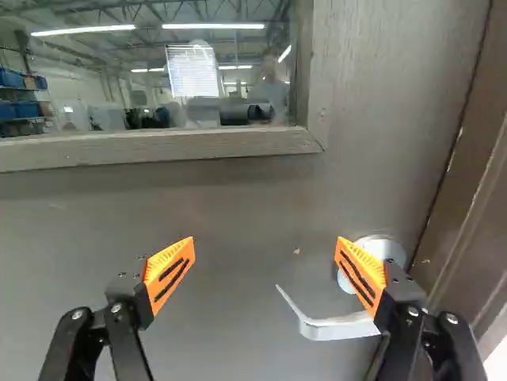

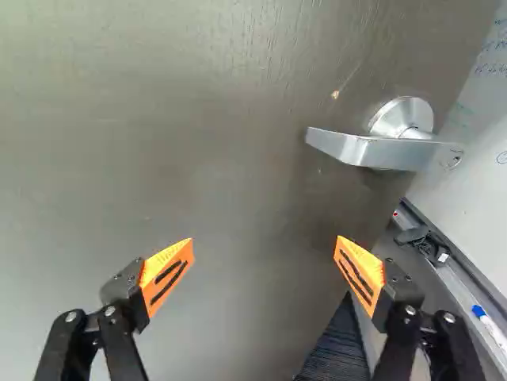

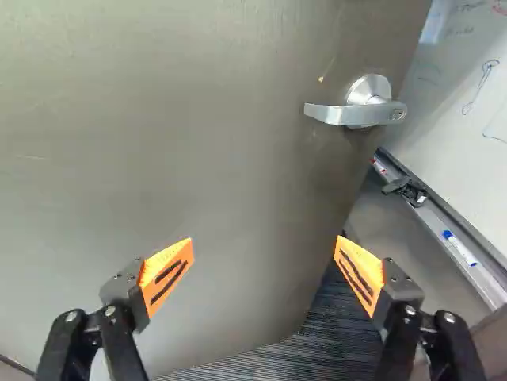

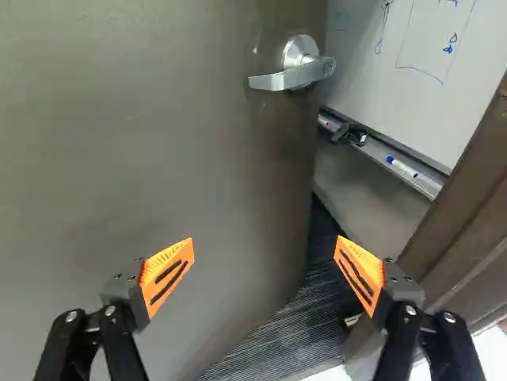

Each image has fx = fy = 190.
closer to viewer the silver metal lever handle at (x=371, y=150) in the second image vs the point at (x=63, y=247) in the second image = silver metal lever handle at (x=371, y=150) in the second image
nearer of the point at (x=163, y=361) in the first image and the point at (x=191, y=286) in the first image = point at (x=191, y=286) in the first image
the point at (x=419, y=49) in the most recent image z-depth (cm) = 51.1
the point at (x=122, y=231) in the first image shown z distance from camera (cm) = 24.4
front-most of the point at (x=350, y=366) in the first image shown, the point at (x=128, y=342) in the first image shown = point at (x=128, y=342) in the first image shown
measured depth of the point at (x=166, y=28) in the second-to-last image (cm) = 20.2
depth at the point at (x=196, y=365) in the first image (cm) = 35.3
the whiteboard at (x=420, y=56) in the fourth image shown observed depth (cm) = 51.3
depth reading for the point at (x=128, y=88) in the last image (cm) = 22.9
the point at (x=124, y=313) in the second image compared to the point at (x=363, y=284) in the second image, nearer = point at (x=124, y=313) in the second image
